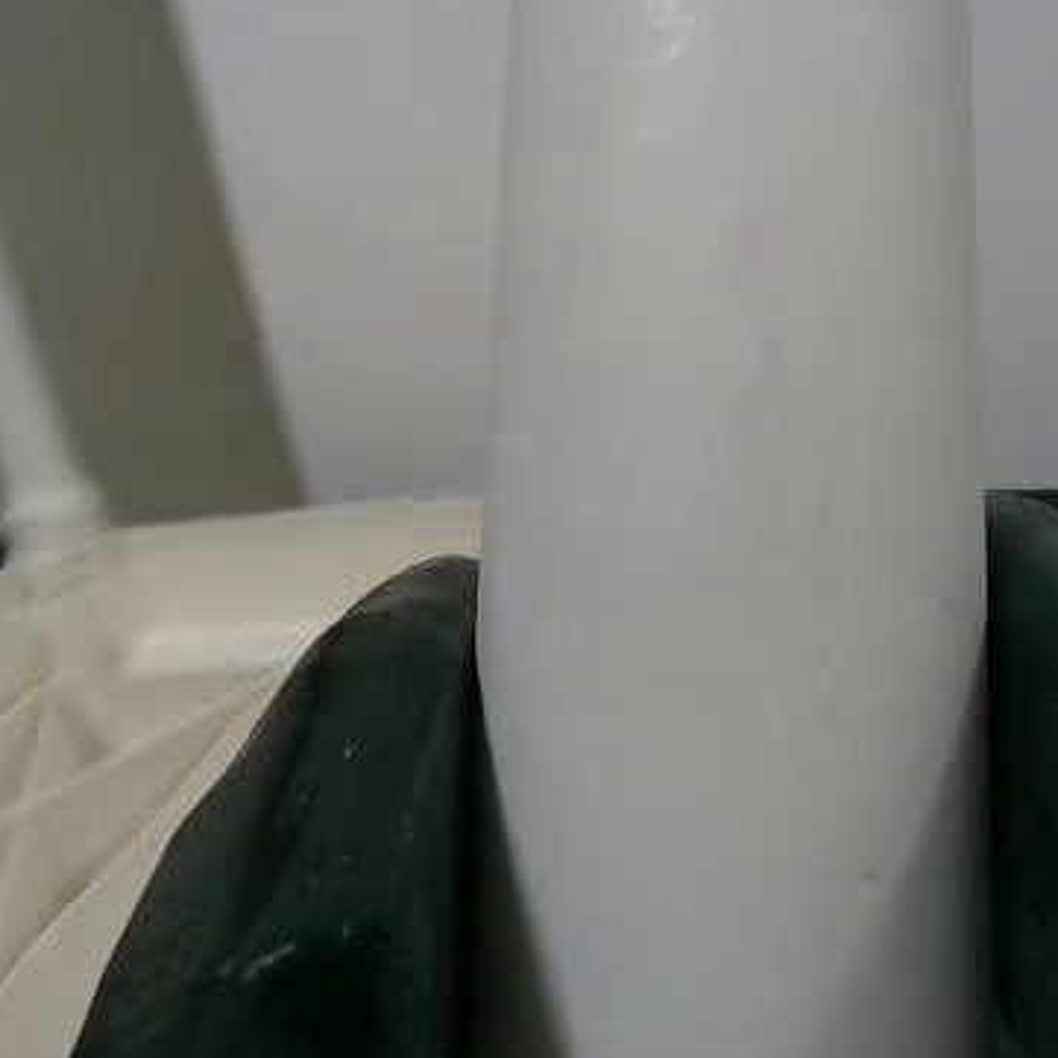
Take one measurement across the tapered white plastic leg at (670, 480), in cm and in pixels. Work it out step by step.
True size ≈ 3.1 cm
Edges: (493, 480), (977, 480)
Size in the image = 977 - 493 = 484 px
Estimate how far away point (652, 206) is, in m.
0.072
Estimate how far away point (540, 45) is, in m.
0.078
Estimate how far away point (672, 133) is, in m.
0.072
